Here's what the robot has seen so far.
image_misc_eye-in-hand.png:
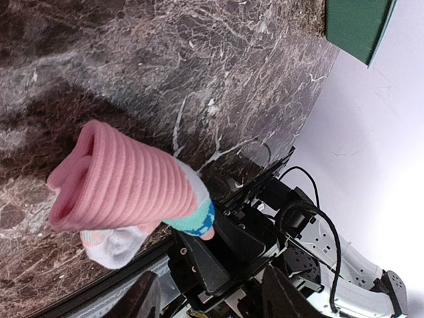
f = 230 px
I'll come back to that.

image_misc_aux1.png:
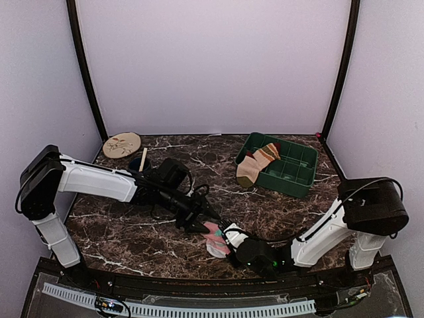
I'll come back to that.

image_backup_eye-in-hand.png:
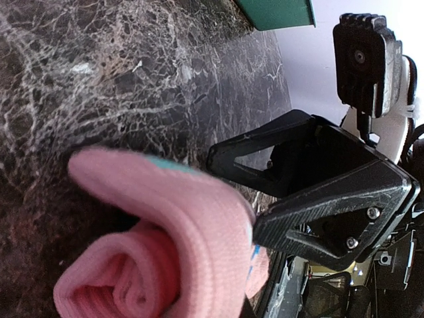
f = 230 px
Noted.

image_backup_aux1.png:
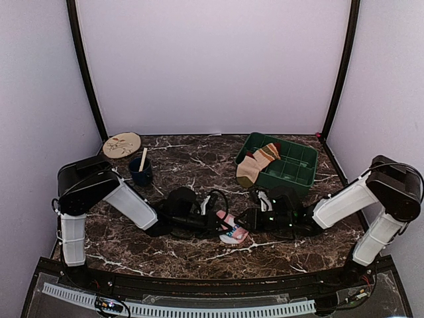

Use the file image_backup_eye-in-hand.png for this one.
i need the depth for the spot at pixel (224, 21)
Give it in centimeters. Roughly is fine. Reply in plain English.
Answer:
Along the camera's viewing axis, the spot at pixel (224, 21) is 18 centimetres out.
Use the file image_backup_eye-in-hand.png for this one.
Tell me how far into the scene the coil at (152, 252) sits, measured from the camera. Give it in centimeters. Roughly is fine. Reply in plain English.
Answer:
From the lens, the coil at (152, 252) is about 5 centimetres away.
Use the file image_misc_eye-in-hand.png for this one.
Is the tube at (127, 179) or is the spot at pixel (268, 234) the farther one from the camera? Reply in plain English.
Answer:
When the tube at (127, 179) and the spot at pixel (268, 234) are compared by camera distance, the farther is the spot at pixel (268, 234).
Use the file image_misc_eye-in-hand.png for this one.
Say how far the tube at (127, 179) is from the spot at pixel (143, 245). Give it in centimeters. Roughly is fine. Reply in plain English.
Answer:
Going straight from the tube at (127, 179) to the spot at pixel (143, 245) covers 17 centimetres.
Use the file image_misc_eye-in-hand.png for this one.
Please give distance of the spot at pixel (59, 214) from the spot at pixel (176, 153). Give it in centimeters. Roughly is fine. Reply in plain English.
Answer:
From the spot at pixel (59, 214) to the spot at pixel (176, 153) it is 11 centimetres.
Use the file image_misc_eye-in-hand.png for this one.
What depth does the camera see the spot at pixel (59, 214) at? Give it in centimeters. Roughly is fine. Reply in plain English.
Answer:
The camera sees the spot at pixel (59, 214) at a depth of 8 centimetres.
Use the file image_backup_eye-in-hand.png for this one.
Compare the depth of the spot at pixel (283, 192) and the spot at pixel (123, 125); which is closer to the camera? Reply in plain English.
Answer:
Between the spot at pixel (283, 192) and the spot at pixel (123, 125), the one more in the foreground is the spot at pixel (123, 125).
